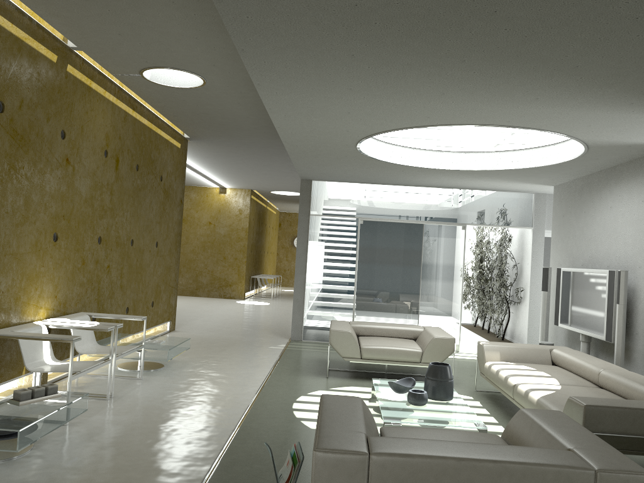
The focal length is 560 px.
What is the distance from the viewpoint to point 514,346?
612cm

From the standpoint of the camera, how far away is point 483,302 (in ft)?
35.2

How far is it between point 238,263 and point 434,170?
992cm

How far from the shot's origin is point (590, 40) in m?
3.08

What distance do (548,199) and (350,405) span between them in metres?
7.24

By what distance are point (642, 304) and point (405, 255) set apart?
157 inches

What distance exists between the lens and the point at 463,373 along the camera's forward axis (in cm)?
732

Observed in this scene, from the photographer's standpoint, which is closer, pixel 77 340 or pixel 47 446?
pixel 47 446

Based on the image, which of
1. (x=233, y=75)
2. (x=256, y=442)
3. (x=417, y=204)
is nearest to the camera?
(x=256, y=442)

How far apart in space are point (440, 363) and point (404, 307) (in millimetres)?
4074

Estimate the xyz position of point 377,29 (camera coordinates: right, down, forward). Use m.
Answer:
(0.31, -1.18, 3.11)

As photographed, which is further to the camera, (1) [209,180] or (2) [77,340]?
(1) [209,180]

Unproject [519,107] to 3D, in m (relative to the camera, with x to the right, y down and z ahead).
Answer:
(1.58, -1.07, 4.45)

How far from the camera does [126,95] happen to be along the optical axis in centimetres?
690

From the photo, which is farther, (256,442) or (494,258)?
(494,258)

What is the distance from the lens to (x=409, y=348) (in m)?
6.54

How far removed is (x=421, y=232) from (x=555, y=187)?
2149 millimetres

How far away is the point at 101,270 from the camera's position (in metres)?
6.50

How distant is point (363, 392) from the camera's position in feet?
19.5

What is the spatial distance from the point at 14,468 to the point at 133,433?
91 centimetres

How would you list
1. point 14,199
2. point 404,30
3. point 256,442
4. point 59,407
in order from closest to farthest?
1. point 404,30
2. point 59,407
3. point 256,442
4. point 14,199

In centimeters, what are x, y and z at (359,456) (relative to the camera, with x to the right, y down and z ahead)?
(16, 94, 244)

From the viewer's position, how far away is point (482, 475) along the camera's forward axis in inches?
95.2
